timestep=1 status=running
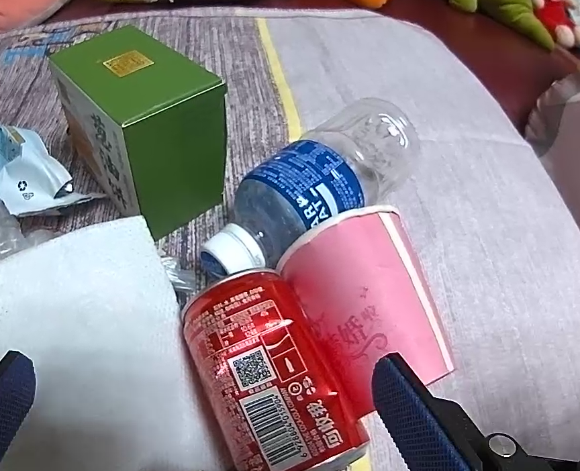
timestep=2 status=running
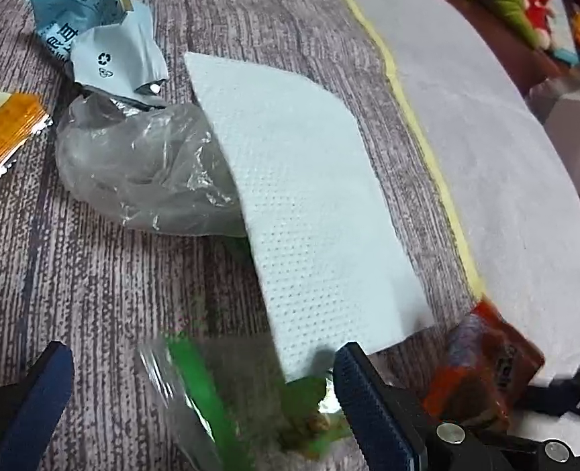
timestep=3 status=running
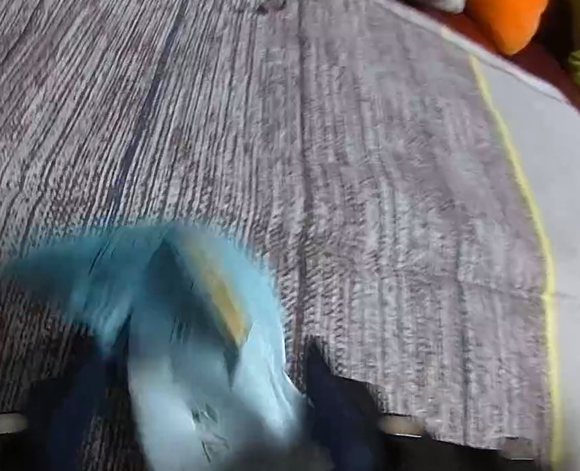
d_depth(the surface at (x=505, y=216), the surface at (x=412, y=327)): 6.2 centimetres
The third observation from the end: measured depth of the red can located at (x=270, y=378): 15.5 centimetres
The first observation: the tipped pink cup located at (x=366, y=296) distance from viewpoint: 17.3 centimetres
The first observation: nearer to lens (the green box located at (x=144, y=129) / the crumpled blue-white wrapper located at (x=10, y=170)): the green box
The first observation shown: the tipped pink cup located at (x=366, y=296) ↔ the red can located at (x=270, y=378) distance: 5.3 centimetres
